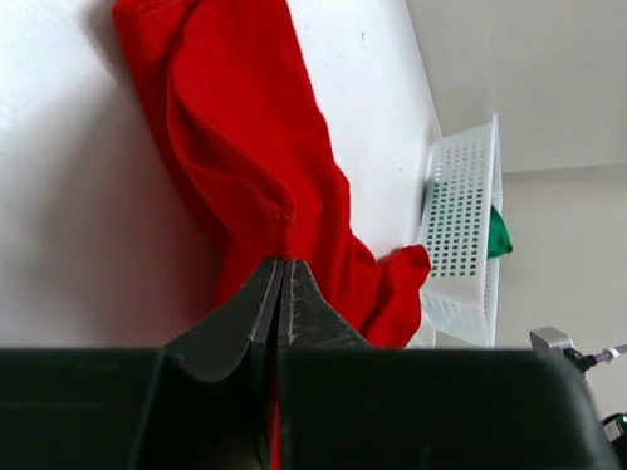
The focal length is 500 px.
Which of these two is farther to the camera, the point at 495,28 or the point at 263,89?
the point at 495,28

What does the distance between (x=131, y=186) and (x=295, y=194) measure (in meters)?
0.14

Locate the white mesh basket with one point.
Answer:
(456, 223)

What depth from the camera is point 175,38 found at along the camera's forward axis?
0.736 feet

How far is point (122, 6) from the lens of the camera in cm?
19.9

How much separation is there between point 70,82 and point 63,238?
0.06m

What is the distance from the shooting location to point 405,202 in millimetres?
685

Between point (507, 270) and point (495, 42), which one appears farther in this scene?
point (507, 270)

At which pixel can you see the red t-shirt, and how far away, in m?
(238, 109), 0.278 m

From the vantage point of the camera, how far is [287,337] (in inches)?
3.36

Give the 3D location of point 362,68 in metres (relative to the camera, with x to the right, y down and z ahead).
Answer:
(0.050, -0.171, 0.501)

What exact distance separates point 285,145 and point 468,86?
58.0 cm

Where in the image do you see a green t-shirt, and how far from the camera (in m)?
[499, 236], 0.904 m

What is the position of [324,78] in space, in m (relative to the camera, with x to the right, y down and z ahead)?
(0.010, -0.133, 0.415)

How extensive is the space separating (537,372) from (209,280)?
0.25 meters

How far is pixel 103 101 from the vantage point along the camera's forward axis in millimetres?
202

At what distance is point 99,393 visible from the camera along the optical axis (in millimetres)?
32

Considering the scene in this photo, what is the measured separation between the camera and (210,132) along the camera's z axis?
0.22m

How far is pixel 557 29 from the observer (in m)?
0.68

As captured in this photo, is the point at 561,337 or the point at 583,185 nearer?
the point at 561,337
